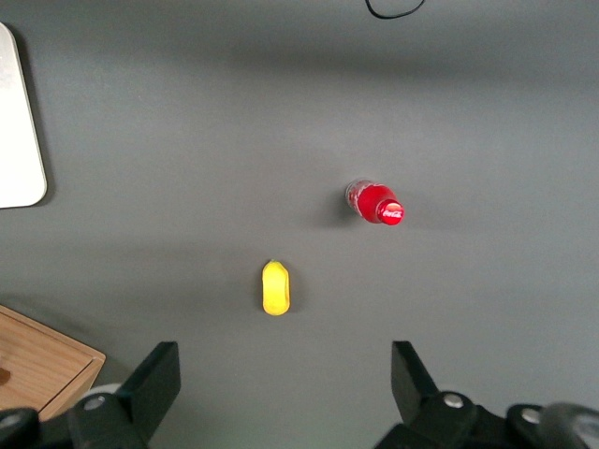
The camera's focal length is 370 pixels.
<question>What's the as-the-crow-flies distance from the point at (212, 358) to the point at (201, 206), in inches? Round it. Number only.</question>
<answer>11</answer>
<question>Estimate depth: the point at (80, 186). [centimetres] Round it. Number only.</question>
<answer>57</answer>
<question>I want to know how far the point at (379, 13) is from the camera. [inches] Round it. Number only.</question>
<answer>22</answer>
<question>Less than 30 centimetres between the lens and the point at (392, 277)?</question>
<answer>Nope</answer>
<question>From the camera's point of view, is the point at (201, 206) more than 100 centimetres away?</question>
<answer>Nope</answer>
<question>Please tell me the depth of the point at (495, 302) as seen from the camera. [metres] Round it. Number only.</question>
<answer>0.65</answer>
